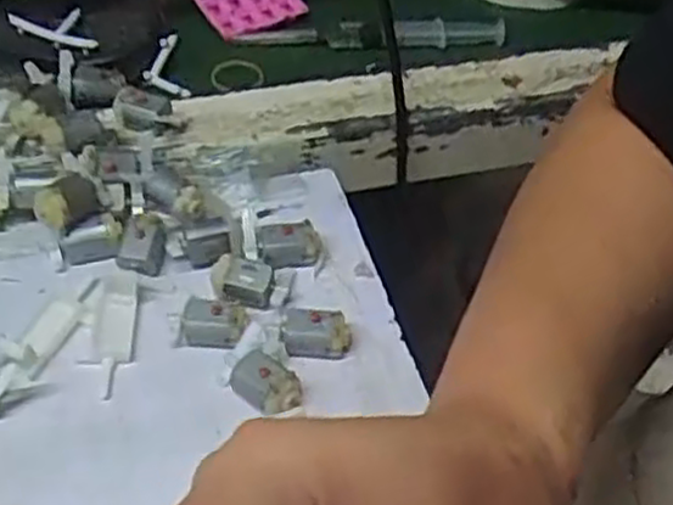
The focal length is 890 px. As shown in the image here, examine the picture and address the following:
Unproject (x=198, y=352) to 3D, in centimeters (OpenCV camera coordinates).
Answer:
(-6.0, 4.4, 38.5)

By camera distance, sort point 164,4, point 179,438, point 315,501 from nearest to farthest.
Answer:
1. point 315,501
2. point 179,438
3. point 164,4

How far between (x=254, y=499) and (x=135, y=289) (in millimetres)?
253

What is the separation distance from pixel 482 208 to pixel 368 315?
0.470 meters

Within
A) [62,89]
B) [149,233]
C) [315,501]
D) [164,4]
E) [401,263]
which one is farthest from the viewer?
[401,263]

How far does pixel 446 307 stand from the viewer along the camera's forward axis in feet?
2.982

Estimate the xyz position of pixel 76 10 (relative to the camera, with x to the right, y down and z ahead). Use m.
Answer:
(-0.152, -0.140, 0.527)

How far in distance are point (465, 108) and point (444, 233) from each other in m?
0.361

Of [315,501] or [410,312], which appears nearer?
[315,501]

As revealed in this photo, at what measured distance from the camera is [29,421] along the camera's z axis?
1.178 ft

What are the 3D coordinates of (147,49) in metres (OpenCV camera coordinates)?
(-0.109, -0.116, 0.522)

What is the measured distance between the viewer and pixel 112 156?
1.440ft

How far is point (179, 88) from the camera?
1.660 feet

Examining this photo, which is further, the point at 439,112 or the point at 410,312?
the point at 410,312

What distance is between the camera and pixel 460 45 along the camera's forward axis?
0.555 metres

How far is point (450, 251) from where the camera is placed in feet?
2.862

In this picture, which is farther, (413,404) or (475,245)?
(475,245)

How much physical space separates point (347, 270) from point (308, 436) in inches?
9.64

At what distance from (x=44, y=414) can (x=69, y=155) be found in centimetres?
12.9

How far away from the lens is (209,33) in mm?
547

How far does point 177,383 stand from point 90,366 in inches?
1.51

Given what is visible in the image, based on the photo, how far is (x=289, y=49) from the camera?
21.54 inches

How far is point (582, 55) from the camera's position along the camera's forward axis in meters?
0.533
